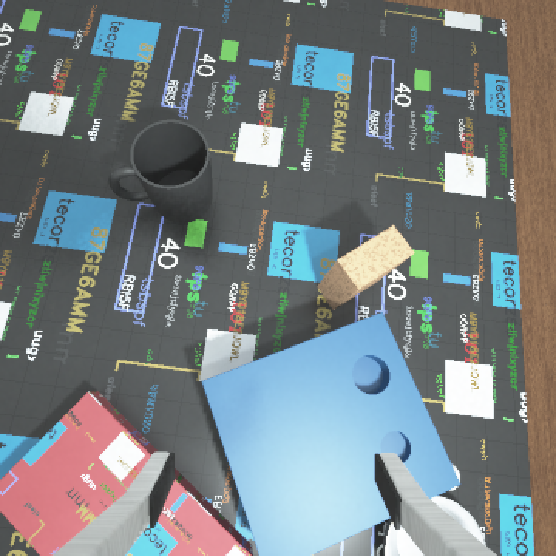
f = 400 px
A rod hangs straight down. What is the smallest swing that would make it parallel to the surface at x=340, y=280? around 0 degrees
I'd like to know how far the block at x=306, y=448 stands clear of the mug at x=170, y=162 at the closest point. around 0.17 meters
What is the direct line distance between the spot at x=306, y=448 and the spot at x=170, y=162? around 0.33 meters
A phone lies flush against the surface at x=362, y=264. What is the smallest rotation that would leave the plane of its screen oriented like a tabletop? around 0 degrees
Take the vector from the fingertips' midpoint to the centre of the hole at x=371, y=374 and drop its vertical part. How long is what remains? around 0.11 meters
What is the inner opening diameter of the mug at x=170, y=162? around 0.07 meters
